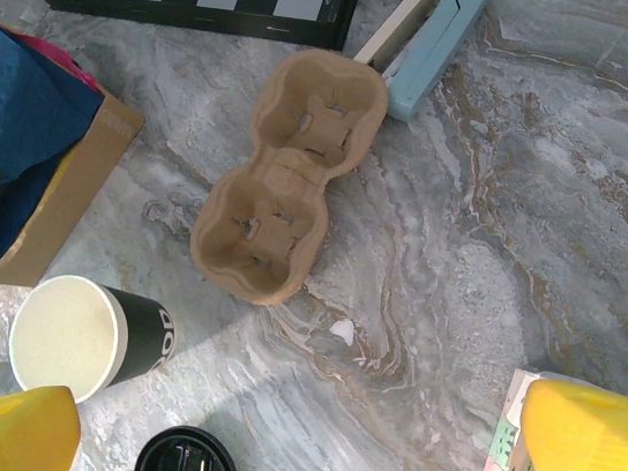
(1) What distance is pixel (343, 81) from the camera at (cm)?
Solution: Roughly 37.3 centimeters.
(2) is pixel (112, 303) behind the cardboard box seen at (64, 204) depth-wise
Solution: No.
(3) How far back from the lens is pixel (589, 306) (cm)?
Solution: Roughly 33.9 centimeters.
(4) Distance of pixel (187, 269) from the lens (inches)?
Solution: Roughly 16.2 inches.
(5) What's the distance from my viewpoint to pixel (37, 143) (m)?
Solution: Roughly 0.387 meters.
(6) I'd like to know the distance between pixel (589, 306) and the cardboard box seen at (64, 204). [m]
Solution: Roughly 0.455 meters.
